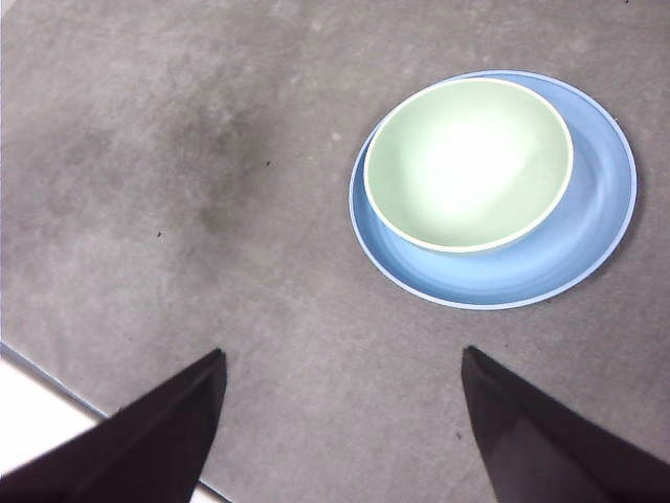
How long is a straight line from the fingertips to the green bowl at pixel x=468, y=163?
About 11.7 in
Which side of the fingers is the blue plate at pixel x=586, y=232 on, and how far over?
6.7 in to the right
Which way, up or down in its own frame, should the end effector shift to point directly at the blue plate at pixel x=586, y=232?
Down
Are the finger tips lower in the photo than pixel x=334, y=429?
No
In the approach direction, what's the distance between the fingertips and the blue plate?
About 8.2 in
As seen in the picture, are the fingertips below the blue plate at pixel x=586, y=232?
Yes
